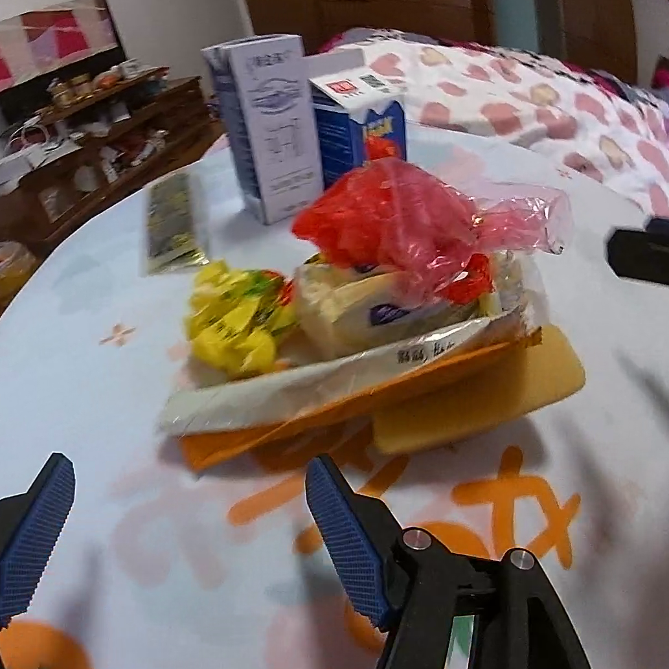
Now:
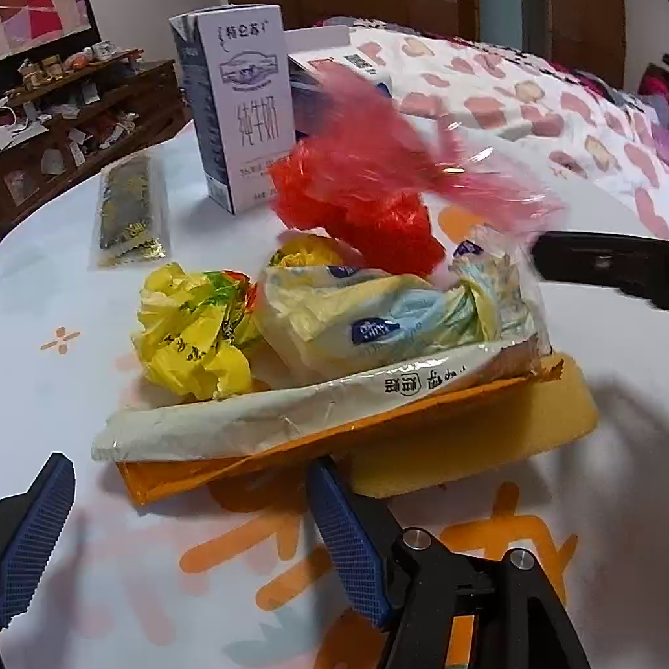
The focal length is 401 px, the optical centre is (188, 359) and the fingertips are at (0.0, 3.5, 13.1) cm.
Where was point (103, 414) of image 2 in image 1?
[161, 396]
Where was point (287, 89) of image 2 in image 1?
[310, 111]
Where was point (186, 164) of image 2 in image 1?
[223, 180]
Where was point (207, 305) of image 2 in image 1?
[245, 296]
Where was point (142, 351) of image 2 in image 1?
[190, 331]
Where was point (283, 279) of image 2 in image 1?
[314, 275]
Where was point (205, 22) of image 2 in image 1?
[235, 54]
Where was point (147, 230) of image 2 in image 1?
[191, 240]
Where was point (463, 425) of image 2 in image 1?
[467, 388]
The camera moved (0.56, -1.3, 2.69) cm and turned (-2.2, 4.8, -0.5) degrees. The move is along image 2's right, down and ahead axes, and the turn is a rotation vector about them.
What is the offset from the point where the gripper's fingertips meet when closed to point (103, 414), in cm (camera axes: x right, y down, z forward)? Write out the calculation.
Same point in image 1: (161, 396)
Lens distortion: small
With the camera's turn undone = (161, 396) rotated by (2.2, -4.8, 0.5) degrees = (127, 380)
Disparity in y = 380 − 414 = -34 px
Pixels from centre = 380 − 359 = 21 px
Depth = (focal length × move down − pixels from centre × move ahead) ÷ disparity = (401 × (-1.3) − 21 × 2.69) ÷ (-34) = (-521.3 − 56.49) ÷ (-34) = -577.79 ÷ (-34) = 17.0 cm
Right of the camera = (x − centre x) × depth ÷ focal length = (103 − 188) × 17.0 ÷ 401 = -3.6 cm
Down from the camera = (y − centre y) × depth ÷ focal length = (414 − 359) × 17.0 ÷ 401 = 2.3 cm
From the fingertips = (right, down, depth) − fingertips = (-3.6, 2.3, 17.0) − (0.0, 3.5, 13.1) = (-3.6, -1.2, 3.9) cm
If I closed now, would that point be between the fingertips? no
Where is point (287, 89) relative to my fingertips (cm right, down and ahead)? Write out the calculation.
Same point in image 1: (310, 111)
Lens distortion: too large to triangulate
Depth by eye ≈ 19.7 cm
Right of the camera ≈ 6.0 cm
Down from the camera ≈ -16.4 cm
From the fingertips = (right, down, depth) − fingertips = (6.0, -16.4, 19.7) − (0.0, 3.5, 13.1) = (6.0, -19.9, 6.6) cm
If I closed now, would that point be between the fingertips? no
